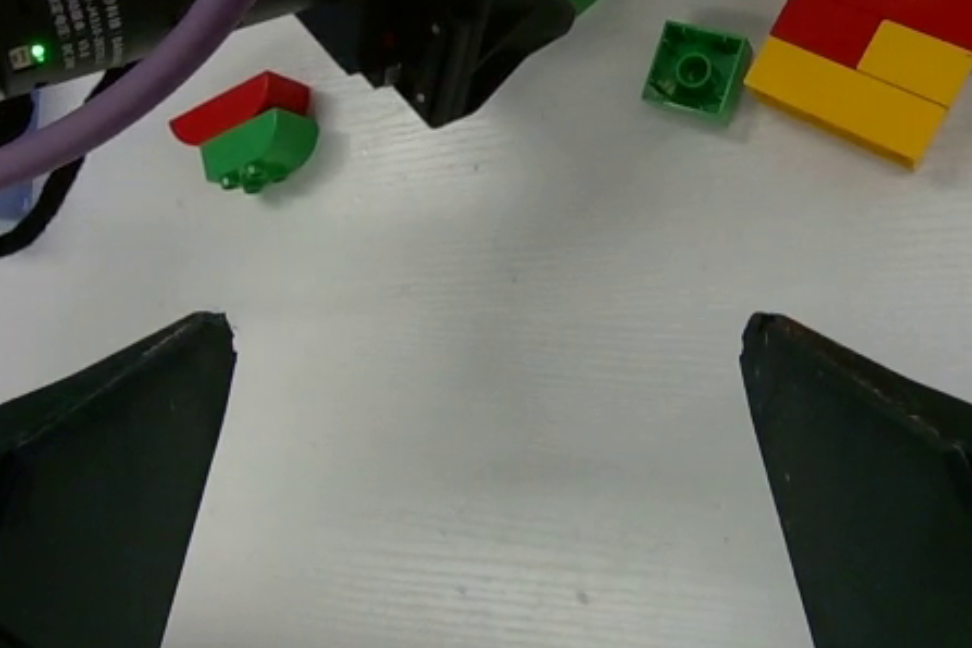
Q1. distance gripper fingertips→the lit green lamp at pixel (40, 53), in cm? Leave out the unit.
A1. 14.2

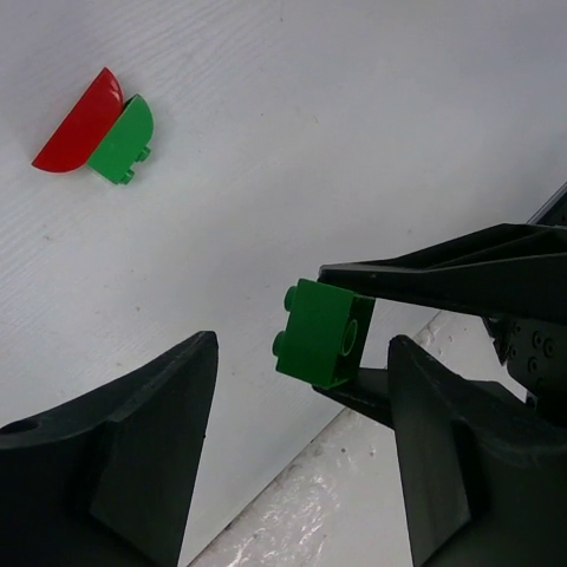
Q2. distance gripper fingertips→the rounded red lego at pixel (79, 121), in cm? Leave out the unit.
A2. 17.7

